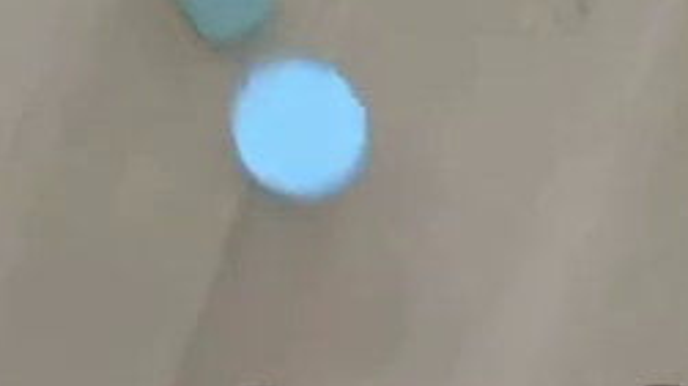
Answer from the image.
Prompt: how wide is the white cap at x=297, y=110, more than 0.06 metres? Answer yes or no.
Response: no

